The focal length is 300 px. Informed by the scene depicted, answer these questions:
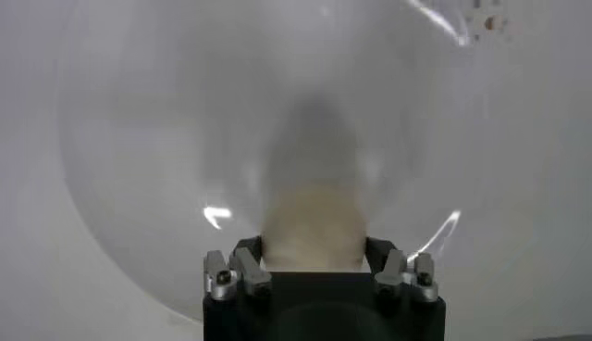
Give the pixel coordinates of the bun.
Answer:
(314, 227)

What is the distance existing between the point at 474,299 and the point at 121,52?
35.5cm

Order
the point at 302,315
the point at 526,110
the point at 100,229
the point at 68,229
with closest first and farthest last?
the point at 302,315 < the point at 100,229 < the point at 68,229 < the point at 526,110

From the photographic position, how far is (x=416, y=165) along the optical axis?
0.251 meters

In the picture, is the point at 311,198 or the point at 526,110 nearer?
the point at 311,198

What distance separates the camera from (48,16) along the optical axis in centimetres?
22.4

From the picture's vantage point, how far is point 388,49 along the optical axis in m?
0.238

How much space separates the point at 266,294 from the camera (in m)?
0.148

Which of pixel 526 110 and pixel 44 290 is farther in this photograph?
pixel 526 110

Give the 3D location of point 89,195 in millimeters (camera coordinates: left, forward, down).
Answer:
(149, 212, 17)

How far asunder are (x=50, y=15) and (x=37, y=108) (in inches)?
2.76

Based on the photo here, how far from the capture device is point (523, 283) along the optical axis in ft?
0.912

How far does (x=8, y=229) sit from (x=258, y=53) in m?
0.237

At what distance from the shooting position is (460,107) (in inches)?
9.57

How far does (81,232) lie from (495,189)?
1.146ft

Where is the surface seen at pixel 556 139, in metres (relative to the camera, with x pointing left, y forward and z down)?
(-0.228, 0.267, -0.029)

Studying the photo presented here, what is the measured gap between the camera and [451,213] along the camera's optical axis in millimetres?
262

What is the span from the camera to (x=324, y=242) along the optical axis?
21.7 centimetres
